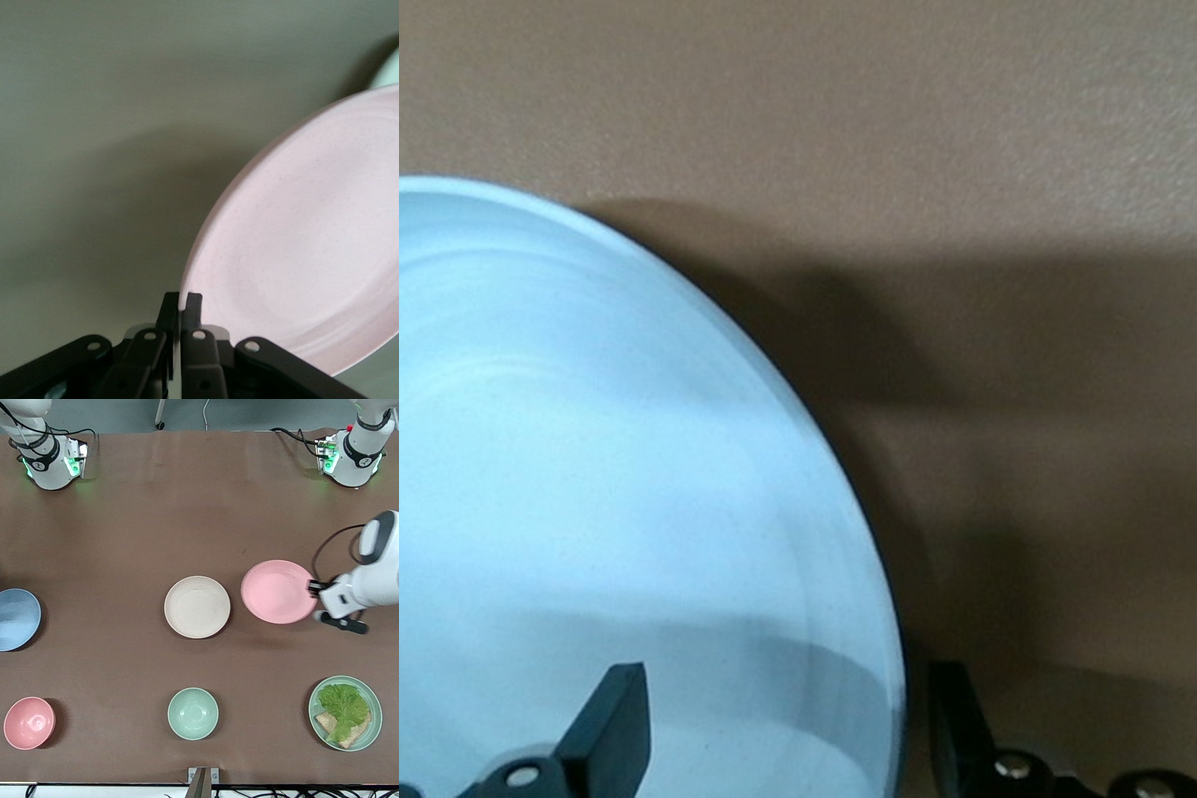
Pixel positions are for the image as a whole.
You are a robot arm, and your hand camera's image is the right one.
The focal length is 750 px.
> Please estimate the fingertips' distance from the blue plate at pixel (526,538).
7.7 cm
